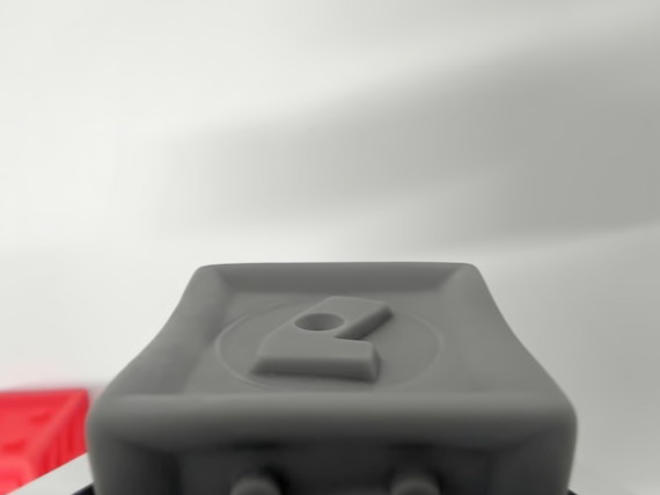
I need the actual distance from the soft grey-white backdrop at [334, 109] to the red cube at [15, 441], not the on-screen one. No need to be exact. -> about 19 cm
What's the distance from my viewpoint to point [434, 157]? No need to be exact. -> about 25 cm
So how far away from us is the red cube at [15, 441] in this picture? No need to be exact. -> about 24 cm
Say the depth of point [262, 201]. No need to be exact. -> about 25 cm
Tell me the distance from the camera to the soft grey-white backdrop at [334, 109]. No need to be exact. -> about 24 cm
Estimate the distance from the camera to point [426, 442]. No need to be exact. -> about 7 cm
